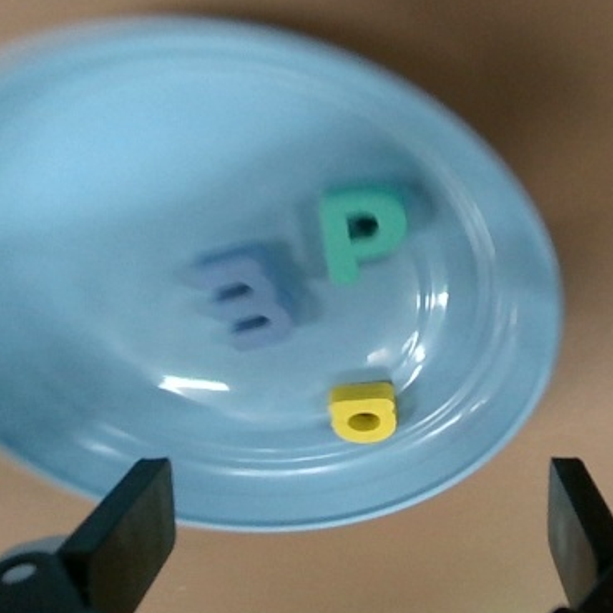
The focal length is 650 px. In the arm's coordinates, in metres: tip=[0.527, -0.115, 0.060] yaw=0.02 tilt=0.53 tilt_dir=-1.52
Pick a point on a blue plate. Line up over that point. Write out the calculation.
Blue plate: pixel (83, 185)
Going straight down, the gripper lands at: (367, 308)
Offset right in the image ≈ -0.080 m
Offset up in the image ≈ 0.051 m
Image right, in the arm's axes = (cos(yaw), sin(yaw)) = (cos(0.02), sin(0.02)) = (1.000, 0.020)
Image up, in the arm's axes = (-sin(yaw), cos(yaw)) = (-0.020, 1.000)
Move = offset right × image right + offset up × image up = -0.080 × (1.000, 0.020) + 0.051 × (-0.020, 1.000) = (-0.081, 0.049) m
Target = tip + move = (0.527, -0.115) + (-0.081, 0.049) = (0.446, -0.066) m
Distance to move = √((-0.081)² + 0.049²) = 0.095 m
Lined up already (within 0.02 m)? 0.095 ≥ 0.02, so no
